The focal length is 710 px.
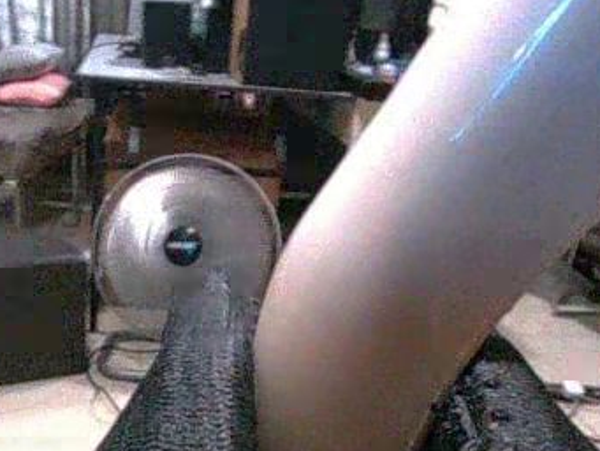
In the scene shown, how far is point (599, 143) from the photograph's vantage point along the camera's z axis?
65 mm

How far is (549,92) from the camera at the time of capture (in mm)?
64

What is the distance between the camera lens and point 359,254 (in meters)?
0.067

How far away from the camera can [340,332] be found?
67 mm

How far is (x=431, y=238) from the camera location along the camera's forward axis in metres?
0.065

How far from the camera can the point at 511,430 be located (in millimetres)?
68

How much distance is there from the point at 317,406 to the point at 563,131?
33mm

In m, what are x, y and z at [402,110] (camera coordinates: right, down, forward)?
(0.010, -0.011, 0.069)

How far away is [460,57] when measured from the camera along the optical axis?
0.067 m

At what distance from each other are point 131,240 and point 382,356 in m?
1.488

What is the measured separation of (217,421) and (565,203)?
1.47 inches

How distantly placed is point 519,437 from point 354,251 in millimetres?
23

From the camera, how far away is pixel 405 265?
65 millimetres

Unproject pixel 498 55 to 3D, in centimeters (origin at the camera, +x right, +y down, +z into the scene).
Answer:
(1.7, -1.5, 6.5)

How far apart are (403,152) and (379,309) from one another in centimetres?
1.5

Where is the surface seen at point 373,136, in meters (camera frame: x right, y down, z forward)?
(0.007, -0.009, 0.071)

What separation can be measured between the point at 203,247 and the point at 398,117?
4.791ft

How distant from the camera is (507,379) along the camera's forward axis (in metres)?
0.074
